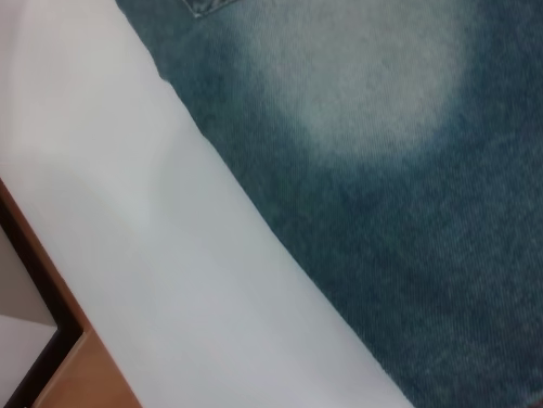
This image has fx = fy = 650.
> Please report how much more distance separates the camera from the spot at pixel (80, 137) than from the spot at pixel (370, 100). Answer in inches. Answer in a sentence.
The front-to-back separation from the spot at pixel (370, 100) back to the spot at pixel (80, 137) is 4.9 in.
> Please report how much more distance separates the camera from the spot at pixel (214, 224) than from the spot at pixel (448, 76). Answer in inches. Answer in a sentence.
The front-to-back separation from the spot at pixel (448, 76) back to the spot at pixel (214, 224) is 1.9 in.
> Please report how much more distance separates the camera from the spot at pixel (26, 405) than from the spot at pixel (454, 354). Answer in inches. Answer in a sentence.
The front-to-back separation from the spot at pixel (454, 354) back to the spot at pixel (26, 405) is 51.6 in.
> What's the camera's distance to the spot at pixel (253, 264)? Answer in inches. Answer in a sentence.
The distance from the camera to the spot at pixel (253, 264) is 11.4 in.
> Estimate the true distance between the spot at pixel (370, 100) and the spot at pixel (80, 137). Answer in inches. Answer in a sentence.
Measured in 3D, the distance from the spot at pixel (370, 100) to the spot at pixel (80, 137) is 7.9 in.
